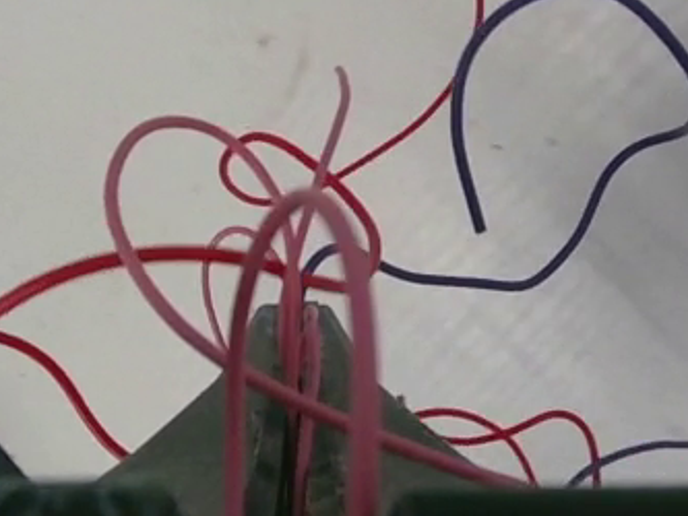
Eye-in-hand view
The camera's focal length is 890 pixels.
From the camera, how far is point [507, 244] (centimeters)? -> about 27.5 centimeters
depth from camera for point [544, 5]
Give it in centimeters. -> about 25.1 centimeters
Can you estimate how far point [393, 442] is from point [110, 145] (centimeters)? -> about 27.1 centimeters
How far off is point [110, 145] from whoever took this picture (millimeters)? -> about 333 millimeters
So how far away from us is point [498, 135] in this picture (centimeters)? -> about 26.7 centimeters
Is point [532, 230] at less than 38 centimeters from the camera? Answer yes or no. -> yes
